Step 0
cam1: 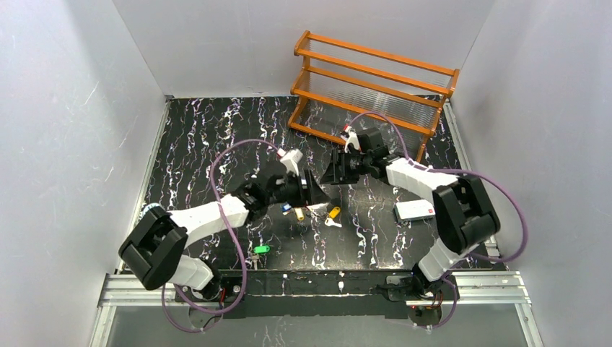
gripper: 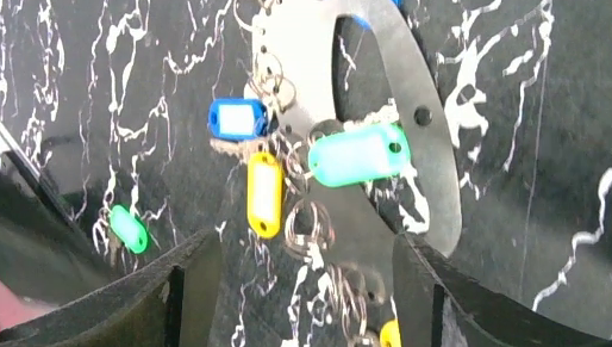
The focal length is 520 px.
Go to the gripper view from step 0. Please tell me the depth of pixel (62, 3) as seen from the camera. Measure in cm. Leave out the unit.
41.0

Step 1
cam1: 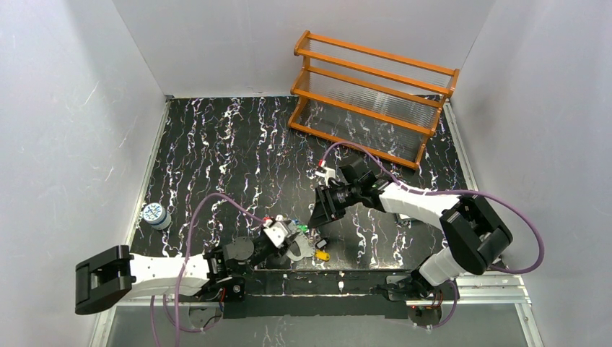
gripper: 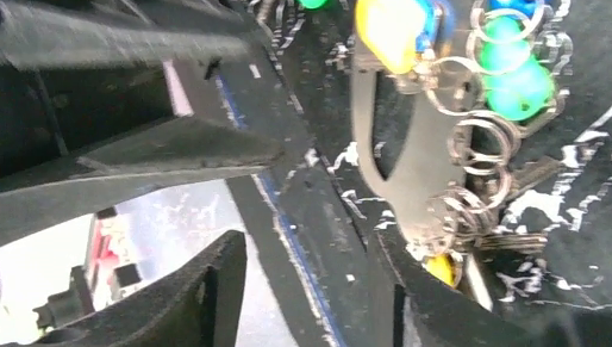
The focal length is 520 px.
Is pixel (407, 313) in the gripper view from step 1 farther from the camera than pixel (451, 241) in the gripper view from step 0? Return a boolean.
False

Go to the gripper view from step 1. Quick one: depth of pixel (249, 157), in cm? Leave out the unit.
17.9

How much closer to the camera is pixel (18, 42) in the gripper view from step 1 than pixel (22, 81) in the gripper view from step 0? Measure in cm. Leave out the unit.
34.1

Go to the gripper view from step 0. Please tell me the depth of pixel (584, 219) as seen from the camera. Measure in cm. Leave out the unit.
17.1

